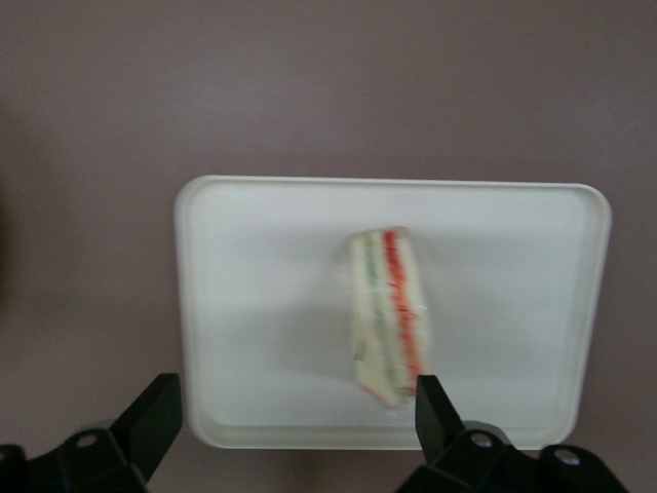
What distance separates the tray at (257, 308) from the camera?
Roughly 372 millimetres from the viewpoint.
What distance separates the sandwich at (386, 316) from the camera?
Roughly 317 millimetres from the viewpoint.
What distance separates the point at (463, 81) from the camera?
Roughly 331 millimetres from the viewpoint.
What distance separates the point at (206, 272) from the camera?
Roughly 362 millimetres from the viewpoint.
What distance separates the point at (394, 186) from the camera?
Roughly 349 millimetres from the viewpoint.
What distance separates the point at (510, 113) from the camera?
Roughly 337 millimetres from the viewpoint.
